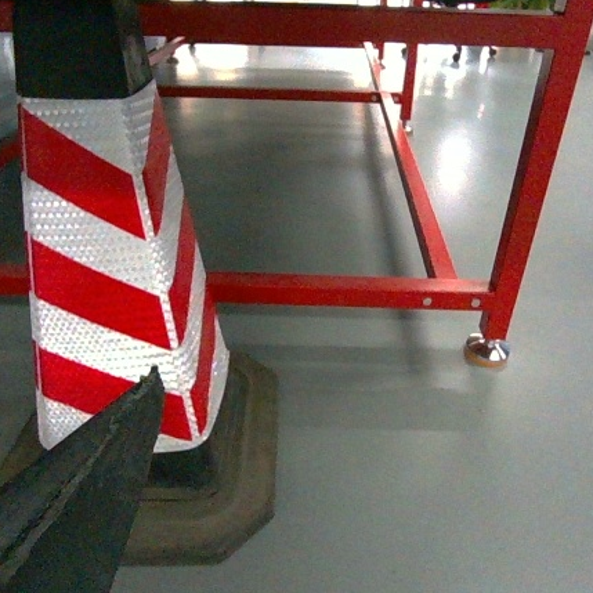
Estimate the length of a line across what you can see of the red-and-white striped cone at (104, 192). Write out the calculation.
Actual size ≈ 16.5 cm
Opposite edges: (23, 198), (182, 187)
Size in the image = √((182 − 23)² + (198 − 187)²) = 159 px
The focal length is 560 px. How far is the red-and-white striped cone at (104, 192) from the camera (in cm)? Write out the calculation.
Distance from the camera = focal length × actual size / size in the image = 560 × 16.5 / 159 = 58.1 cm
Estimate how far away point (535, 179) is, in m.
0.795
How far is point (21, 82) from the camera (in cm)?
48.7
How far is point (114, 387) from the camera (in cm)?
61.9
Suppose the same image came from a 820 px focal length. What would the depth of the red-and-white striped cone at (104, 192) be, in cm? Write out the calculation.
Distance from the camera = focal length × actual size / size in the image = 820 × 16.5 / 159 = 85.1 cm
